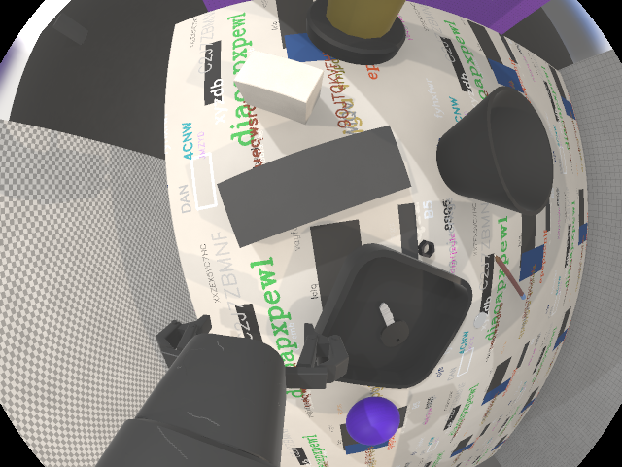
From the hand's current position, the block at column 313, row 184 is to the right.
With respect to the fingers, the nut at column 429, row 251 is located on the right.
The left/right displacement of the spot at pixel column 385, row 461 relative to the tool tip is 7 inches right.
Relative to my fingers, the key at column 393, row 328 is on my right.
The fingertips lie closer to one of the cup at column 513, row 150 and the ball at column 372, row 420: the ball.
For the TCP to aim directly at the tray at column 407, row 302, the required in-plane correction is 5 inches right and 0 inches up.
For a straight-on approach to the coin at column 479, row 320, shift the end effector 9 inches right and 1 inch down.
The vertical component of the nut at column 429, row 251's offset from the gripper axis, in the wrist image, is 2 inches up.
